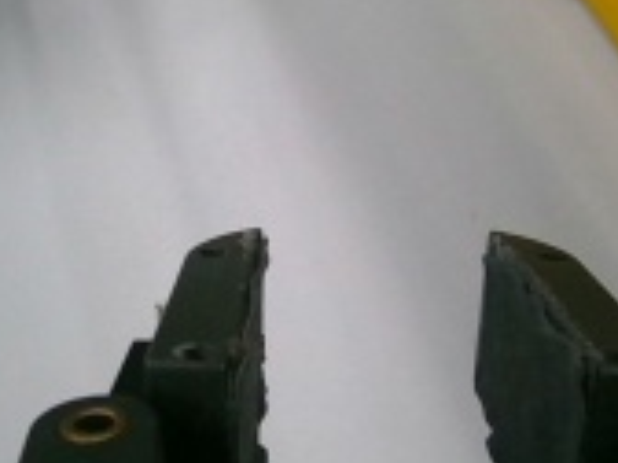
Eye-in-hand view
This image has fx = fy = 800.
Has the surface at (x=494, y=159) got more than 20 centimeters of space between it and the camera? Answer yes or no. Yes
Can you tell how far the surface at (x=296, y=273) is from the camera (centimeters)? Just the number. 29.7
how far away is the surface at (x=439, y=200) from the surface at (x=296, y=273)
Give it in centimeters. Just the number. 6.1
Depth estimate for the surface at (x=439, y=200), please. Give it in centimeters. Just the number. 30.5
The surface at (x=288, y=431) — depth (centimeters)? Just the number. 27.2
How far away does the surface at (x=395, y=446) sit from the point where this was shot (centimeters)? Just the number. 26.7
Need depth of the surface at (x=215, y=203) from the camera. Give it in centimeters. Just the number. 31.3
